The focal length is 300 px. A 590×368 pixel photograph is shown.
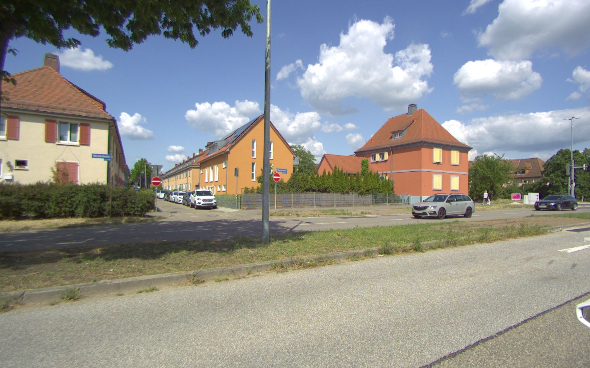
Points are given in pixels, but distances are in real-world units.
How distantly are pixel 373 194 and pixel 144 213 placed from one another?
69.7ft

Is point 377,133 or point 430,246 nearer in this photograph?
point 430,246

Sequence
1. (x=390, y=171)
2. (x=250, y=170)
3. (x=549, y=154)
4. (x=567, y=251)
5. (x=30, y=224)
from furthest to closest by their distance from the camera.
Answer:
(x=549, y=154), (x=250, y=170), (x=390, y=171), (x=30, y=224), (x=567, y=251)

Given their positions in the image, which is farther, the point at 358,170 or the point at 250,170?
the point at 250,170

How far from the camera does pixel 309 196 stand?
86.8 ft

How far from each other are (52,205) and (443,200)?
67.2ft

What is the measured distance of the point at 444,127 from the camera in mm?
35384

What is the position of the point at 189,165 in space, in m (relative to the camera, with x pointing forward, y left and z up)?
(60.51, 21.59, 4.05)

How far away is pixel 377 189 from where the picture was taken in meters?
30.6

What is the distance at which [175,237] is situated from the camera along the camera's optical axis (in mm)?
9154

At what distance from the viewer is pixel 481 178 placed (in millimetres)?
43219

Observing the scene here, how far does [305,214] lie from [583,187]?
81522mm

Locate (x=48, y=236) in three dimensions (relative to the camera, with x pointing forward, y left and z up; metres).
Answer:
(9.60, 7.90, -1.53)

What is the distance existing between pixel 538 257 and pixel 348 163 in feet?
97.9

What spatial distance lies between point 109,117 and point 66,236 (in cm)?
1477

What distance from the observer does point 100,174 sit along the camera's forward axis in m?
21.6

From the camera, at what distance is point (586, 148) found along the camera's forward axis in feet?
244

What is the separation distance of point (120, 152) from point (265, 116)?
138 feet

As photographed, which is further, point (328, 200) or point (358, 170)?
point (358, 170)

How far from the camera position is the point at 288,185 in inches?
1015

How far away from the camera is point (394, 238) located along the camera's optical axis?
786 centimetres

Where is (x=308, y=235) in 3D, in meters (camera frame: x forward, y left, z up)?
(8.29, -0.31, -1.30)

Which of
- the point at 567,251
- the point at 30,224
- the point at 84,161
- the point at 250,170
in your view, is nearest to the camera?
the point at 567,251
